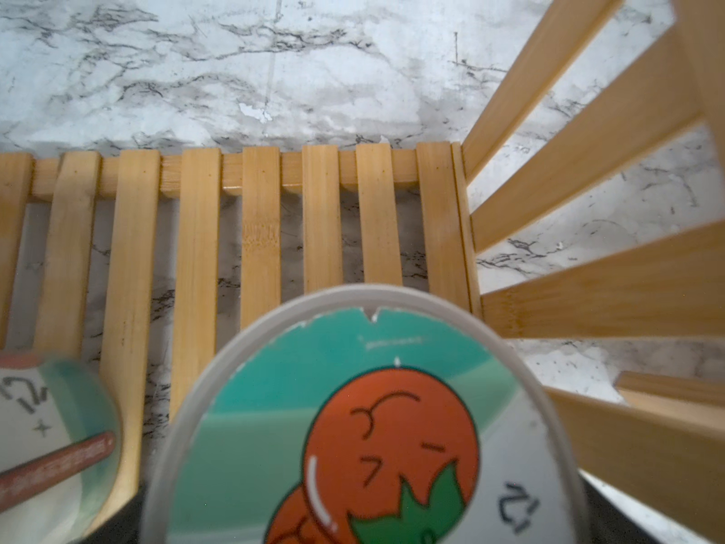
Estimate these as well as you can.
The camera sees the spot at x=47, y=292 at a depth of 14.4 centimetres.
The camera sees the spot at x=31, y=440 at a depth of 9.5 centimetres.
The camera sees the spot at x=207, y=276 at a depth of 15.0 centimetres.
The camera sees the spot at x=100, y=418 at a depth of 12.2 centimetres.
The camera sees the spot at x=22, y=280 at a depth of 15.1 centimetres.
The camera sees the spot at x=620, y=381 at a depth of 17.3 centimetres.
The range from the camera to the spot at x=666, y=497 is 7.1 centimetres.
